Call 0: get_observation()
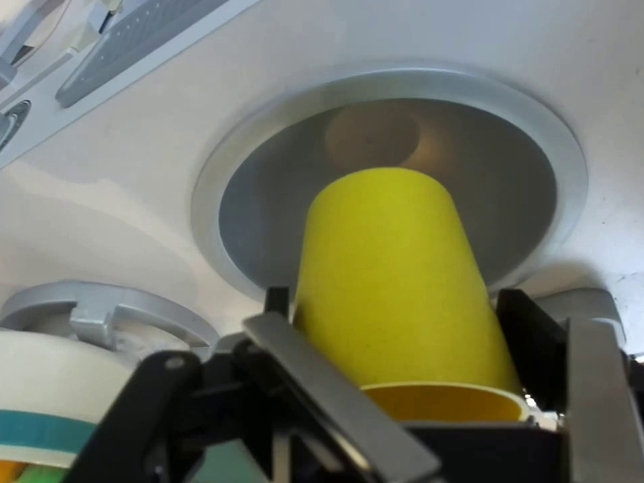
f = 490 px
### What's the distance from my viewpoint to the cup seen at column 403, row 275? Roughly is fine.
Approx. 6 inches

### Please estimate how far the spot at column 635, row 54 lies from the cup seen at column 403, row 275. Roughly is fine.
Approx. 4 inches

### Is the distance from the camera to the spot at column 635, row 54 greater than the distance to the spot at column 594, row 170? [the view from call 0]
No

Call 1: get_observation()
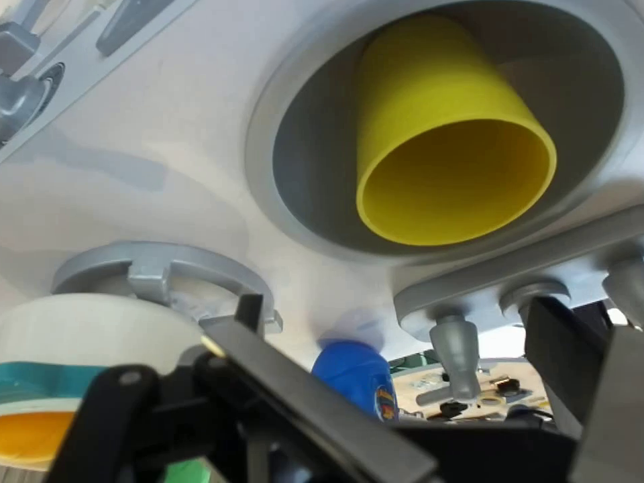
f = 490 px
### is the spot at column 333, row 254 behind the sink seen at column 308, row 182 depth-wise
Yes

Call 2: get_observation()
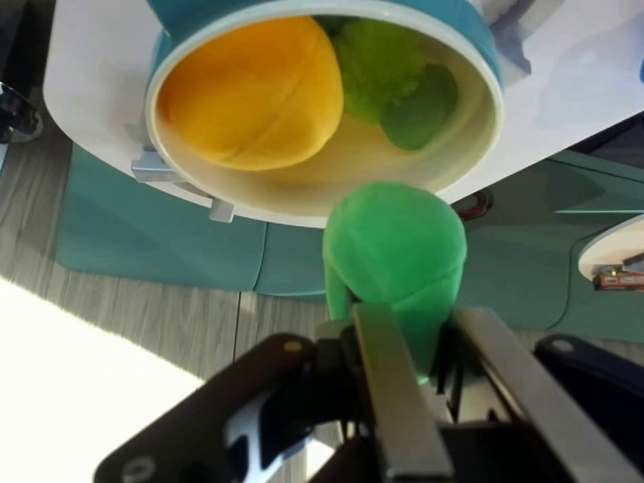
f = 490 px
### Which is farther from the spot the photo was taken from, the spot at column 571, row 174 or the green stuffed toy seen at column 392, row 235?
The spot at column 571, row 174

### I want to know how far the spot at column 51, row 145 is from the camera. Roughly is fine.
Approx. 76 inches

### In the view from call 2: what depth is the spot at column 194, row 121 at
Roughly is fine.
Approx. 6 inches

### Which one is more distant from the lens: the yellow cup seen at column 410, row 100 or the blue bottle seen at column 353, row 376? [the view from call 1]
The blue bottle

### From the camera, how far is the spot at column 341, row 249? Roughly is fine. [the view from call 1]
Approx. 10 inches

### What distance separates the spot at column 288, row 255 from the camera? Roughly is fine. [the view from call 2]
Approx. 77 inches

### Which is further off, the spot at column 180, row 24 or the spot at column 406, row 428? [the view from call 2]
The spot at column 180, row 24

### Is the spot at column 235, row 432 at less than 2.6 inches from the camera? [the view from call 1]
No

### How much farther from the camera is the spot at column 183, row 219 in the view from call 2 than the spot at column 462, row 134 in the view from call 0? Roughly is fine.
60 inches

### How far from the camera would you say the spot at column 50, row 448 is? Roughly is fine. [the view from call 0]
Approx. 8 inches

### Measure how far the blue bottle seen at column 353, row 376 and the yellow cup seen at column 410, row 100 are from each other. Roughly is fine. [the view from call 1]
Approx. 8 inches

